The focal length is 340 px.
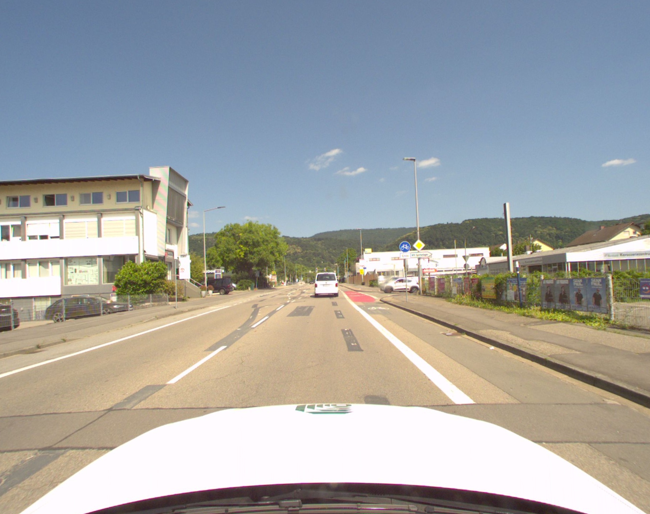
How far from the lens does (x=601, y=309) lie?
8497mm

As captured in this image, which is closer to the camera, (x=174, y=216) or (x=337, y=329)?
(x=337, y=329)

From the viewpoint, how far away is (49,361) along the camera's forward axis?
7.63 metres

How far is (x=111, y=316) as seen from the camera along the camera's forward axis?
17.2 meters

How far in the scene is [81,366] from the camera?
669cm

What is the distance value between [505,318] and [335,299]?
52.6 feet

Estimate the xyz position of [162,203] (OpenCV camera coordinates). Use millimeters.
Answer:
(-15775, -5090, 33311)

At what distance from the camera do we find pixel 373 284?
45466 mm

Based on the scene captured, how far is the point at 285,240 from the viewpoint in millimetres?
62480

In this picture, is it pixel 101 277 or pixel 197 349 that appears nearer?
pixel 197 349

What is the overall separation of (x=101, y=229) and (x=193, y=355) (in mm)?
29370

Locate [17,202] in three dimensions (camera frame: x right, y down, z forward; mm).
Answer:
(-30595, -5318, 33827)

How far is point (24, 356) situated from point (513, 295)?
1503 cm

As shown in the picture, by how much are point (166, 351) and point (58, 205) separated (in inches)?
1317

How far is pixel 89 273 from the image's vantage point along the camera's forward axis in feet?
99.8

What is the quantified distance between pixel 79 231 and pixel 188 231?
12.3 meters

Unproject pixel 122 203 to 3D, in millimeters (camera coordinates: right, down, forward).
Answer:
(-19107, -4884, 32186)

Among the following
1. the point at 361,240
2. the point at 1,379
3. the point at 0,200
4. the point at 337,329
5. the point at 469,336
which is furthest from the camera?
the point at 361,240

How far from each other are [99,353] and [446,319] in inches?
389

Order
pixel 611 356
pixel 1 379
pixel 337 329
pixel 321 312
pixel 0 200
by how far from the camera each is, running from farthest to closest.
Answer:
pixel 0 200, pixel 321 312, pixel 337 329, pixel 1 379, pixel 611 356

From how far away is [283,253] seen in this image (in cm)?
5950

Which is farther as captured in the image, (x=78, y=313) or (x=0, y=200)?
(x=0, y=200)

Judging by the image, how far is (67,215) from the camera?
100 ft
